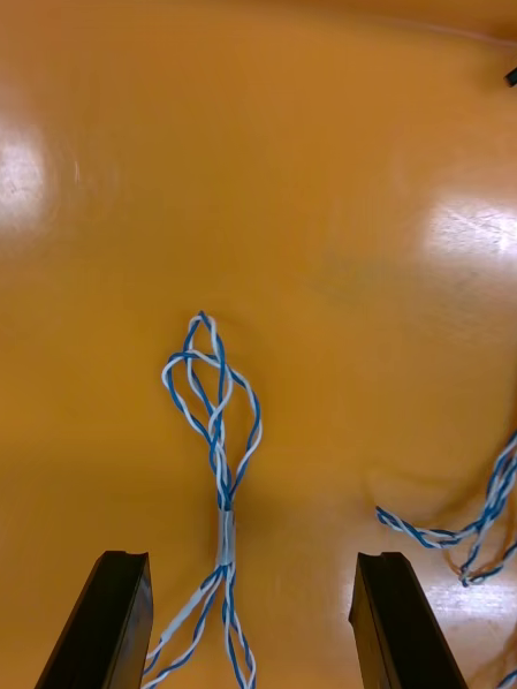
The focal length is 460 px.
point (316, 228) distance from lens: 4.8 inches
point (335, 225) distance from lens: 4.8 inches
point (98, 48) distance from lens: 4.3 inches
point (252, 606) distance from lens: 5.7 inches
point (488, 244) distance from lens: 4.9 inches
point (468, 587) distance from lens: 5.9 inches
